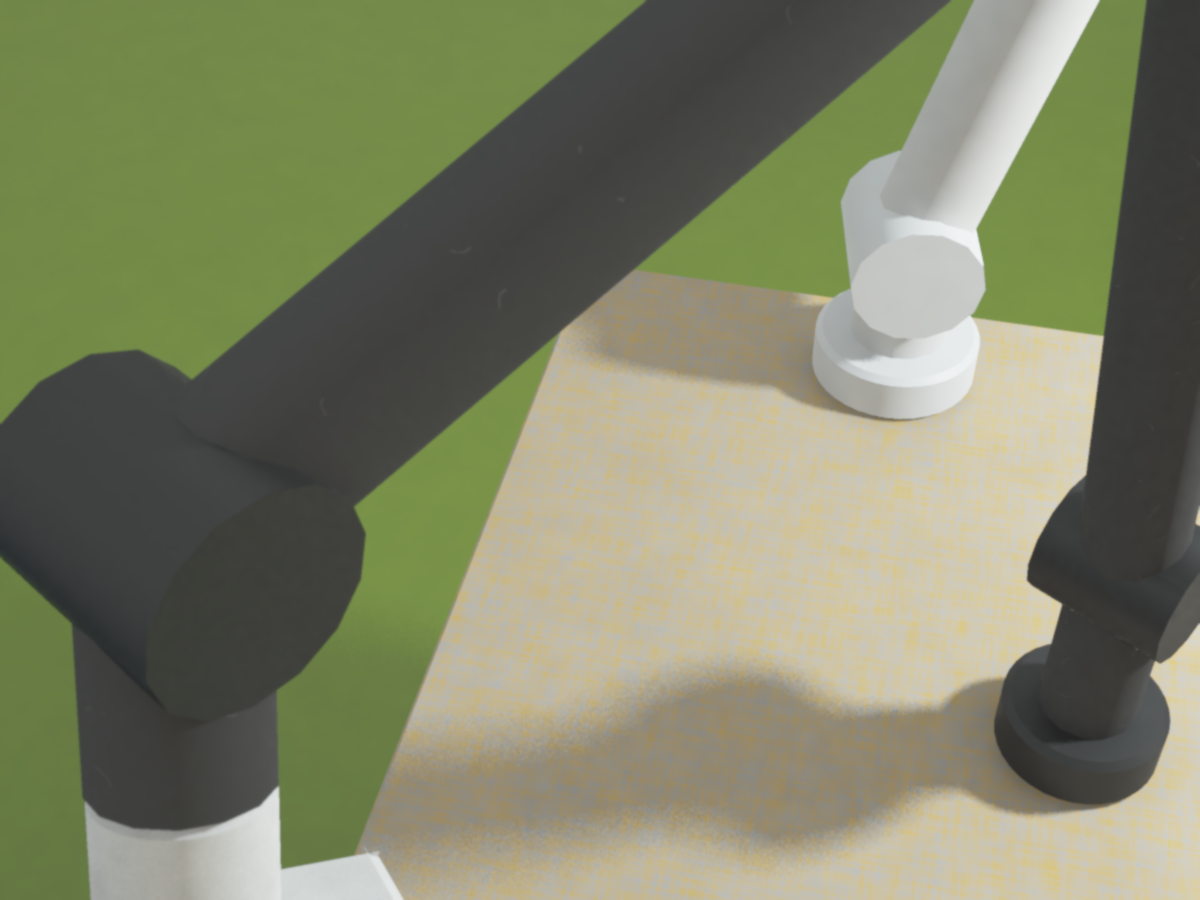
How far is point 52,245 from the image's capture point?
7.895ft

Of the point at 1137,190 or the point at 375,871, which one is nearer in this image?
the point at 375,871

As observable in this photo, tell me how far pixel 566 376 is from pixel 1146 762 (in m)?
0.447

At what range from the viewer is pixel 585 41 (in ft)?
9.202

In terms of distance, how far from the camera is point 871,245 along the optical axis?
1.024 meters

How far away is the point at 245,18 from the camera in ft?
9.381

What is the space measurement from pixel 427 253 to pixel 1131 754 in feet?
1.929

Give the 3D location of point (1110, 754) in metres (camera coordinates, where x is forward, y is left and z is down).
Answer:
(0.869, -0.258, 0.154)

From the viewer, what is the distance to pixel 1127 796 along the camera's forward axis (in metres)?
0.886

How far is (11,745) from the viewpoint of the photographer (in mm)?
1784

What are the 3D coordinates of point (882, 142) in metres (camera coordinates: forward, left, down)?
(2.591, -0.425, -0.463)

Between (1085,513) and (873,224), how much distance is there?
0.306m

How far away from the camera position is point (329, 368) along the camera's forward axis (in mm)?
408

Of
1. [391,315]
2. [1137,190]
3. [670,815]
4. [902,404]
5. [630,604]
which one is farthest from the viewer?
[902,404]

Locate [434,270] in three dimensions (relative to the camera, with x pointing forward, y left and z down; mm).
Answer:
(410, 39, -43)

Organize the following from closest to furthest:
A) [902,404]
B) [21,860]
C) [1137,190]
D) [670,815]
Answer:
[1137,190]
[670,815]
[902,404]
[21,860]

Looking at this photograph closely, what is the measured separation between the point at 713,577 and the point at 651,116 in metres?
0.612

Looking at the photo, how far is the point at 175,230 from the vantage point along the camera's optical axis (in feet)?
7.978

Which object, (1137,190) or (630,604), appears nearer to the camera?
(1137,190)

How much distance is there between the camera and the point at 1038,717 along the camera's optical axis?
88.6 cm

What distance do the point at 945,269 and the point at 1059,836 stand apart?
13.40 inches

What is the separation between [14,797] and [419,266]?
148.8cm

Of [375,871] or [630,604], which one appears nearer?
[375,871]
